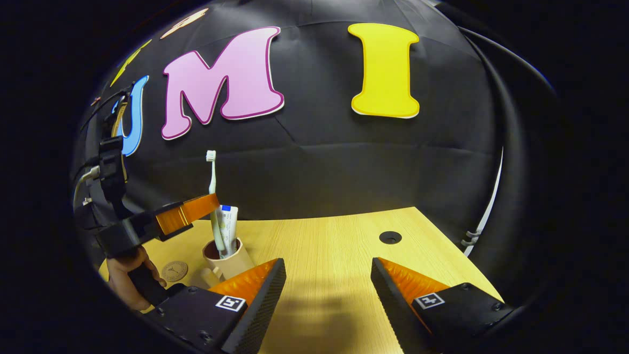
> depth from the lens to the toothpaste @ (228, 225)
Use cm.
25.9 centimeters
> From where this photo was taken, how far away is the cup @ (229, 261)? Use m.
0.216 meters
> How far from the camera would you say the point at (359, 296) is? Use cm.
19.5 centimeters
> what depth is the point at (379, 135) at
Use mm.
378 millimeters
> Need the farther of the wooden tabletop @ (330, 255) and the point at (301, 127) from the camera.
the point at (301, 127)
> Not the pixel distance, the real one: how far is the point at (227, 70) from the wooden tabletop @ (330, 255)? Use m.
0.526 meters
